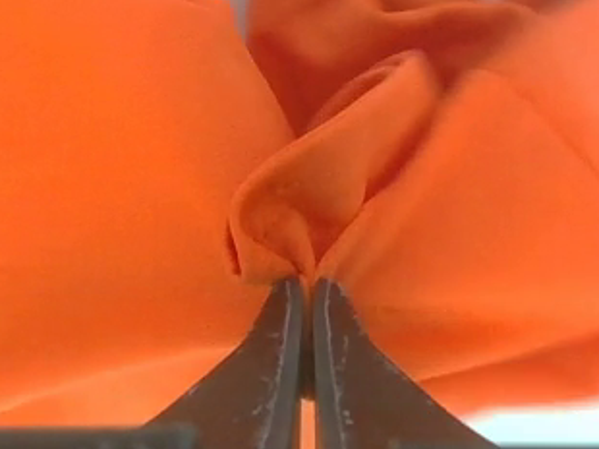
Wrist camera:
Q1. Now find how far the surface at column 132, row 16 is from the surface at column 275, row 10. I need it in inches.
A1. Around 1.8 inches.

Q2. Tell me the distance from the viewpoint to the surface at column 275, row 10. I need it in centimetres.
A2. The surface at column 275, row 10 sits about 23.1 centimetres away.

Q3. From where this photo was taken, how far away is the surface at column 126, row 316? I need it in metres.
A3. It's 0.255 metres away.

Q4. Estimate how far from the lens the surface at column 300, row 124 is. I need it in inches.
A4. 9.3 inches, roughly.

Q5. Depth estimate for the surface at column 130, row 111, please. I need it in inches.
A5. Roughly 9.5 inches.

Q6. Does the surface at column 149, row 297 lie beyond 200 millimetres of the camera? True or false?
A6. true

